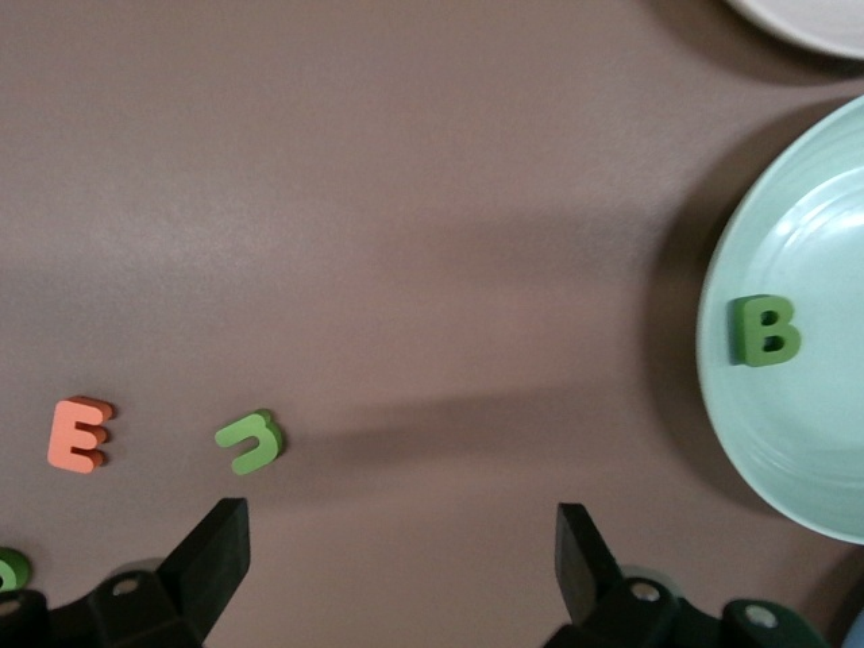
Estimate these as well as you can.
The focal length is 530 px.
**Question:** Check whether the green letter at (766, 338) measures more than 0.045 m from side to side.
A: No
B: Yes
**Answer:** A

